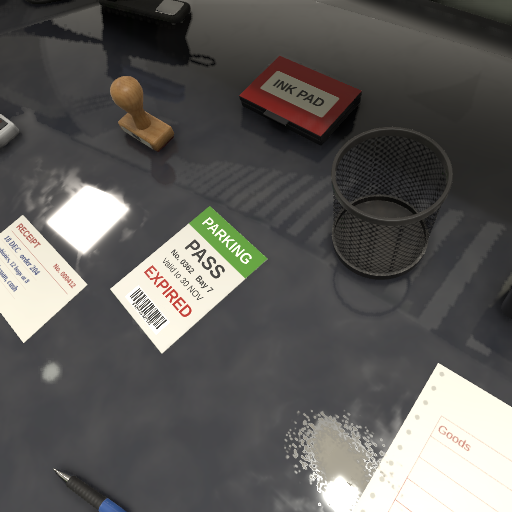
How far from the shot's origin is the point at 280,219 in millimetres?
417

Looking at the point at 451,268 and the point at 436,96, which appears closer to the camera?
the point at 451,268

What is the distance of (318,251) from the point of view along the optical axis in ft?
1.297

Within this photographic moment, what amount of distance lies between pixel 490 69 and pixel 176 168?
1.139 feet

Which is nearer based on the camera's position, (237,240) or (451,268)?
(451,268)

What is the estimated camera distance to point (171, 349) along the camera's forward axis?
14.79 inches

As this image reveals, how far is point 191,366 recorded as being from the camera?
36.6 cm

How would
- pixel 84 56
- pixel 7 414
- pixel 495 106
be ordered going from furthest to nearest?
pixel 84 56 > pixel 495 106 > pixel 7 414

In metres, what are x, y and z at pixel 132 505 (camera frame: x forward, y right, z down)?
(0.325, -0.092, 0.186)

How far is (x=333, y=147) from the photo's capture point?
0.446 meters

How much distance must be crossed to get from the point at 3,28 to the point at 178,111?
13.96 inches

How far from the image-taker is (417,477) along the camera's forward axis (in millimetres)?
304

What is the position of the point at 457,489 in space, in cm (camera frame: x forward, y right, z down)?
(29.7, 13.7, 15.9)

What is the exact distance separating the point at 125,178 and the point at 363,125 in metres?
0.259

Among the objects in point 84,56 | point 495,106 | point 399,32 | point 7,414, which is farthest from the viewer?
point 84,56

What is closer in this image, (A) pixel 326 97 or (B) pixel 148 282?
(B) pixel 148 282

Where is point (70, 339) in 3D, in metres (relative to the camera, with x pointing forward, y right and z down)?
(0.395, -0.168, 0.076)

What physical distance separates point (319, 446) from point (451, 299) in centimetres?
15.8

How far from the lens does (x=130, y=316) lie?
1.300ft

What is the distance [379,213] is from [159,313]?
0.720ft

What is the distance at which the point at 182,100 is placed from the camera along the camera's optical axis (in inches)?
20.16

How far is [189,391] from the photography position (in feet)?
1.171

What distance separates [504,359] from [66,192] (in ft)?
1.465
